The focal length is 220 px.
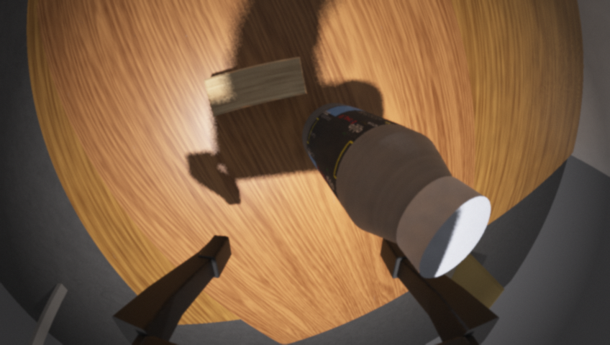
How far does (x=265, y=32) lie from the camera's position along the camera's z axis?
11.6 centimetres

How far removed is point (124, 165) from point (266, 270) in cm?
15.4

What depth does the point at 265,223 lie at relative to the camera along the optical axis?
0.563 feet

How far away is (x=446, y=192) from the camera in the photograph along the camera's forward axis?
5.1 cm

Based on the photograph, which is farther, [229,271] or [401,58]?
[229,271]

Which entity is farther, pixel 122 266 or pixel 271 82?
pixel 122 266

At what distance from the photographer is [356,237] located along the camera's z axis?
20.0 cm

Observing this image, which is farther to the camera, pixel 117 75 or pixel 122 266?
pixel 122 266

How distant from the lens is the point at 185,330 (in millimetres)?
1151

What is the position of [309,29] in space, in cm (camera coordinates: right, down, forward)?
(0.3, -9.0, 12.0)

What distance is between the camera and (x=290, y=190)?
164 mm

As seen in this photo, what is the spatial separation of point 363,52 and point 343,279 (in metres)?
0.221

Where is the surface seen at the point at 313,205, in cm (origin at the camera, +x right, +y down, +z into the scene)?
(0.7, 2.6, 17.4)

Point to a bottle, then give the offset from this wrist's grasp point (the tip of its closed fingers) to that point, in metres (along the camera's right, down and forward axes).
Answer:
[395,186], offset (0.027, -0.038, -0.055)

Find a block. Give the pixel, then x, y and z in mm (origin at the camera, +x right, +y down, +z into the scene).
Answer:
[255, 85], at (-27, -48, 113)

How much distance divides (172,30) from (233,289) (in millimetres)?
230

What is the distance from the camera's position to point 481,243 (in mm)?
1531

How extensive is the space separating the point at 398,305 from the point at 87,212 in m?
2.061

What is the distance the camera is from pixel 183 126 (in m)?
0.128
